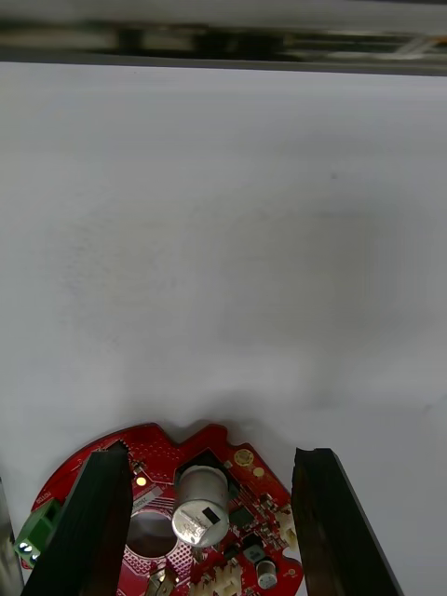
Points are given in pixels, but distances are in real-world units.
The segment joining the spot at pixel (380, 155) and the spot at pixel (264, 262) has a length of 41 mm.
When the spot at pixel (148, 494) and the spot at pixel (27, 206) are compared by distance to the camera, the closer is the spot at pixel (27, 206).
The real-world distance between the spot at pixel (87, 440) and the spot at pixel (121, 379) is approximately 24 mm.
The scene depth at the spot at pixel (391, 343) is 113 mm.
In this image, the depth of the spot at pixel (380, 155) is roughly 96 mm.
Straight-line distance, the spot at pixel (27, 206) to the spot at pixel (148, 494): 93 mm.
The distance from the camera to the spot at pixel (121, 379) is 108 mm.
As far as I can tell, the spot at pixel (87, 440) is 113 mm from the camera.
